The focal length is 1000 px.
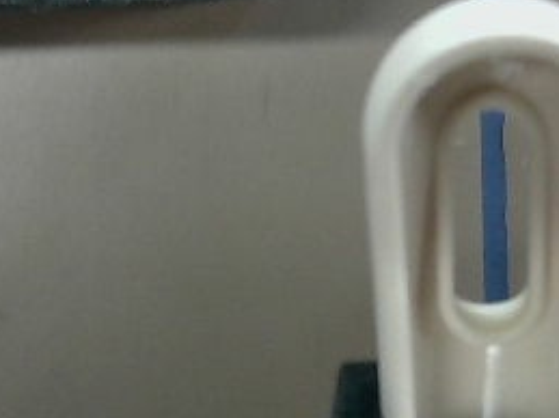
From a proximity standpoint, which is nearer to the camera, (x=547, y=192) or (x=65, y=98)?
(x=547, y=192)

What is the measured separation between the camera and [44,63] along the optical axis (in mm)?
364

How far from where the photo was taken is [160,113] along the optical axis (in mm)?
365

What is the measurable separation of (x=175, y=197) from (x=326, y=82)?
68mm

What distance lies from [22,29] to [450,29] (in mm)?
282

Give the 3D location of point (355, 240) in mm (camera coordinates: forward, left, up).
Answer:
(367, -28, -12)

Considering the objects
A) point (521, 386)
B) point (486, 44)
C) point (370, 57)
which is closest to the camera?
point (486, 44)

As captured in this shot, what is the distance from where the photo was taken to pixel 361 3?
359 mm

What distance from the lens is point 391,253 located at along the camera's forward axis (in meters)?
0.12

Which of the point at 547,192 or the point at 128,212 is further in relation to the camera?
the point at 128,212

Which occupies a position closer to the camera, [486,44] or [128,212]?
[486,44]

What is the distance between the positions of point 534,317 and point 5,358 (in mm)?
277

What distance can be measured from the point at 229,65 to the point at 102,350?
0.11m

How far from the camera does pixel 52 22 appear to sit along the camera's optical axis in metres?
0.36

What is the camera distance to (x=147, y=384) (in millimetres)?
374

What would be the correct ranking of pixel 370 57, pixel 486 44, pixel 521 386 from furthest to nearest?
pixel 370 57
pixel 521 386
pixel 486 44

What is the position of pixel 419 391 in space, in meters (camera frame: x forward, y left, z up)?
(0.140, -0.020, -0.026)

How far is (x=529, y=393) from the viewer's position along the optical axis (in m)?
0.14

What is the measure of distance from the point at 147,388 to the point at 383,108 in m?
0.28

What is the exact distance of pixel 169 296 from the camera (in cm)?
37.1

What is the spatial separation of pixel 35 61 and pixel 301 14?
0.10 metres

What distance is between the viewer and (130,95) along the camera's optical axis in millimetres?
364

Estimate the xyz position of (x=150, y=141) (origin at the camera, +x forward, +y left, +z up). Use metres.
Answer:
(0.366, 0.046, 0.024)
